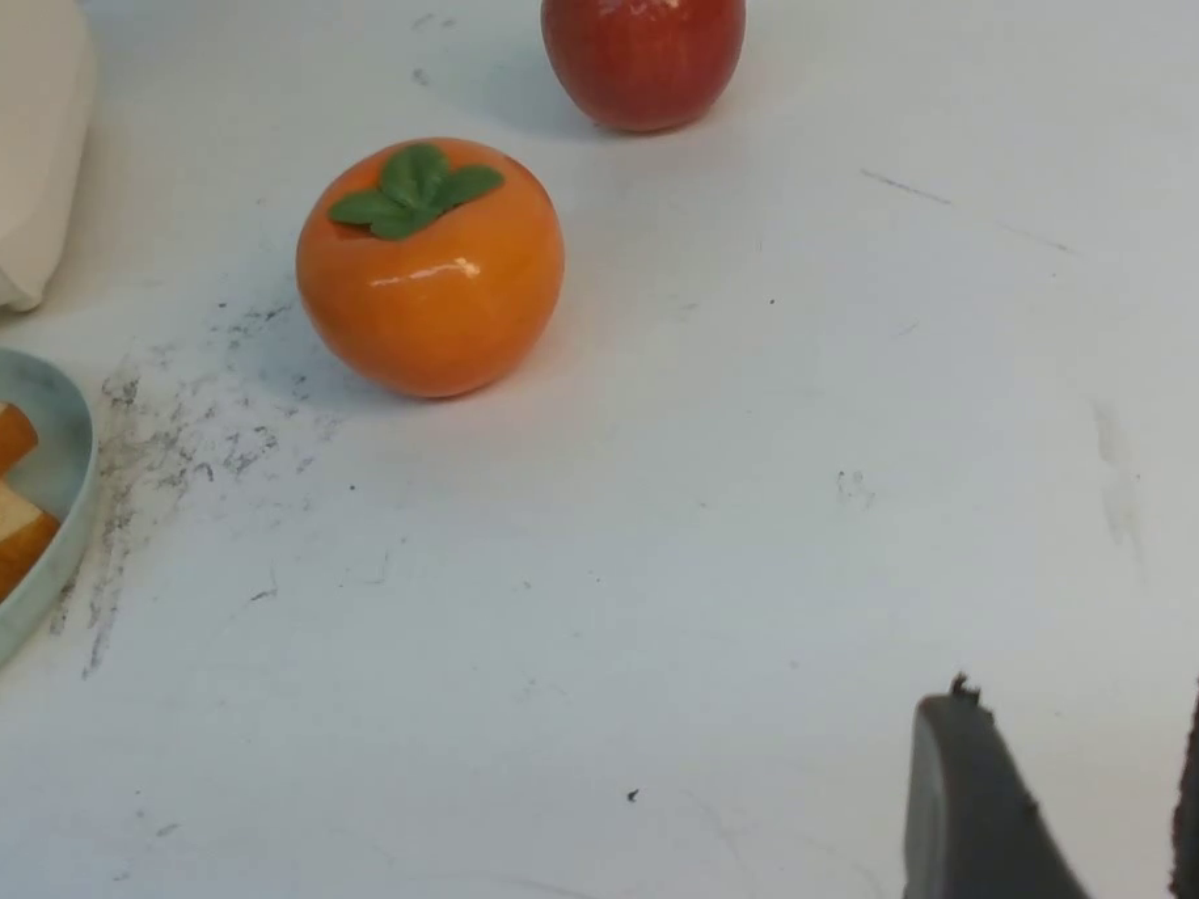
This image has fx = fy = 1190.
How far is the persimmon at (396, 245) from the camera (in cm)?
36.8
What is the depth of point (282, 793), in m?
0.287
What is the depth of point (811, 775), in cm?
26.4
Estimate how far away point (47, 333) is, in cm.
46.6
